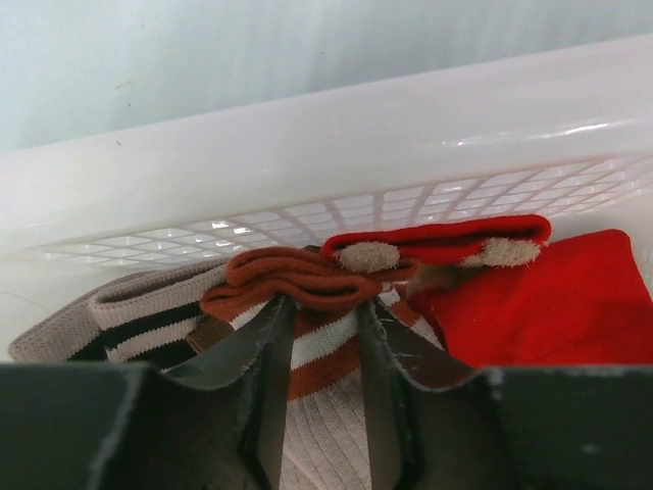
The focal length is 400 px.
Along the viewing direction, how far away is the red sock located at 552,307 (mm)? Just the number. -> 147
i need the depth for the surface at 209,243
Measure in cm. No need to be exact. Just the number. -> 11
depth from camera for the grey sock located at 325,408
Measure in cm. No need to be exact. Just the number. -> 15
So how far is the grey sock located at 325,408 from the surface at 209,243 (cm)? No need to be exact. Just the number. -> 8
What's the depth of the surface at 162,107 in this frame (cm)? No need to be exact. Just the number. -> 17
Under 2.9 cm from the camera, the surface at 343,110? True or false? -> False
